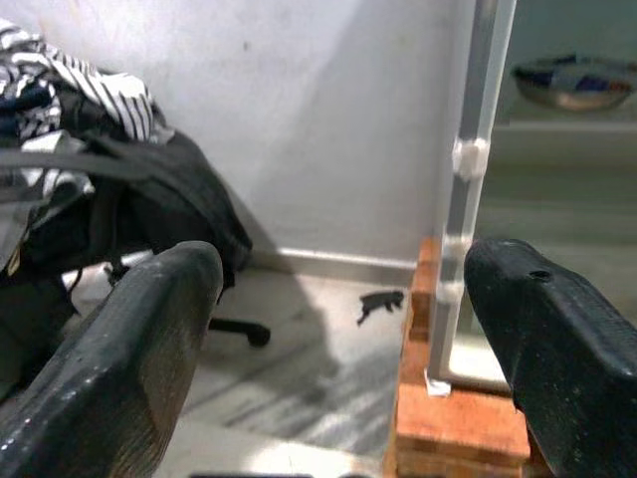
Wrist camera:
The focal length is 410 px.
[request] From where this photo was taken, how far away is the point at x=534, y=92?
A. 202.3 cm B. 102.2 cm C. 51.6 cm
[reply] C
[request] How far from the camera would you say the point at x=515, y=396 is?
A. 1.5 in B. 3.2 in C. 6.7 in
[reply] B
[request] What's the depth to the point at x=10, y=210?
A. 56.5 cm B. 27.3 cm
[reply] A
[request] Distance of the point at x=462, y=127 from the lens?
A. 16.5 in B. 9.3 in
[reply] A
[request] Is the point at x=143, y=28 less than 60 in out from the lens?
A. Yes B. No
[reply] A
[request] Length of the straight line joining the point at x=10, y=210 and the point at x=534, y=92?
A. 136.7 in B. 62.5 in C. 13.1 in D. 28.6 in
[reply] D
